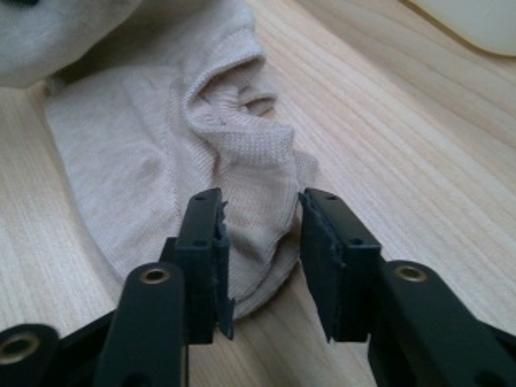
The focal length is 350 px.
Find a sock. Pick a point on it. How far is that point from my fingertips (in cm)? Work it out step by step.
Where the fingertips would meet: pixel (261, 213), depth ≈ 11.2 cm
Sock: pixel (158, 162), depth ≈ 11.1 cm
Forward = object depth - fingertip depth = 11.1 - 11.2 = -0.1 cm
Right of the fingertips ≈ -3.2 cm
Down from the fingertips ≈ -1.6 cm
Straight-line distance = sqrt(forward^2 + right^2 + down^2) = sqrt((-0.1)^2 + (-3.2)^2 + (-1.6)^2) = 3.6 cm
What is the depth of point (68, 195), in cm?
12.4
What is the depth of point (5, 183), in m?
0.130
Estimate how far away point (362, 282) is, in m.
0.069
